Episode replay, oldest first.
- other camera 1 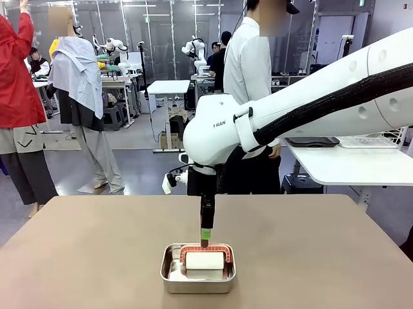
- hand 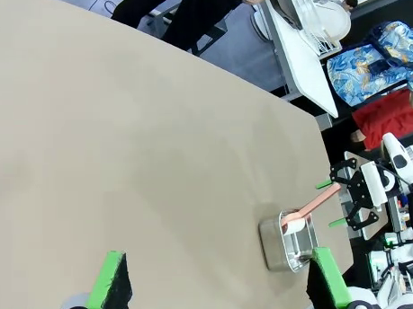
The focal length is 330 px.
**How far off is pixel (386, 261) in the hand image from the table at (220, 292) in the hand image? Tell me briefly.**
Approximately 73 in.

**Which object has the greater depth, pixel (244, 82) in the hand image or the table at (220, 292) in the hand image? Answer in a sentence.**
Pixel (244, 82) in the hand image is further.

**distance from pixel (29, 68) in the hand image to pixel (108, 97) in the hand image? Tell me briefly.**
5 in or so.

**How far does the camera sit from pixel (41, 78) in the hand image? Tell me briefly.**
14 in or so.

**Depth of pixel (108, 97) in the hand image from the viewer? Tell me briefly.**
About 18 in from the camera.

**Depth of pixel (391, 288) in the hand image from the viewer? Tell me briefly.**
About 83 in.

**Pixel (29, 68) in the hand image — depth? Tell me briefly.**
Somewhere near 14 in.

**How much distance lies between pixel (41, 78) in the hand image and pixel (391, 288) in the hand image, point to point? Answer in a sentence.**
I'd say 104 in.

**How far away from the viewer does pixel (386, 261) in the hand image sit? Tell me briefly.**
Maybe 73 in.

